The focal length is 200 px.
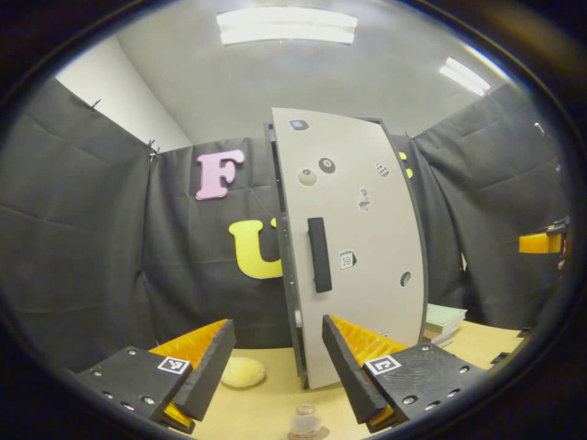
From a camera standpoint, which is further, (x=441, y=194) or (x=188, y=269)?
(x=441, y=194)

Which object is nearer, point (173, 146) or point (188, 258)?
point (188, 258)

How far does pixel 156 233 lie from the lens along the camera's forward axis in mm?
750

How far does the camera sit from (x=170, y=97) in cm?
136.1

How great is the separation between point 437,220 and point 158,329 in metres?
1.779

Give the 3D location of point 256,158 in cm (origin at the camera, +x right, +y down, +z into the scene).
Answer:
(-19.5, -37.7, 99.2)

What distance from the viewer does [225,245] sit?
79.2 centimetres

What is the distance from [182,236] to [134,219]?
0.273 m

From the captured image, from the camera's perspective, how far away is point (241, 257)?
0.774 metres

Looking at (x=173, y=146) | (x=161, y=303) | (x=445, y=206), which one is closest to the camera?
(x=161, y=303)

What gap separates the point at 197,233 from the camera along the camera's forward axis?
2.592 feet

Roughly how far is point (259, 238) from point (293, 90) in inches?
72.14

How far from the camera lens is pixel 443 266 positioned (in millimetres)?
952

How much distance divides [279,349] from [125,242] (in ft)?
2.895

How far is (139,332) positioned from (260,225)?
80.0cm

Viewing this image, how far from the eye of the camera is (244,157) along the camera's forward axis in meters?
0.989

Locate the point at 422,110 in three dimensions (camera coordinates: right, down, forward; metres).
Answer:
(1.743, -1.623, 1.755)

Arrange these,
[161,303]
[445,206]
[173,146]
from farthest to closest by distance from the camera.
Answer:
1. [173,146]
2. [445,206]
3. [161,303]

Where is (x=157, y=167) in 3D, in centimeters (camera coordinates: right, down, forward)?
(-77.6, -34.8, 88.9)

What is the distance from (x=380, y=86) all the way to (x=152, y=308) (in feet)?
9.184

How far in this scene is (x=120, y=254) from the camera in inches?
22.30

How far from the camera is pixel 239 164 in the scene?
96.7cm
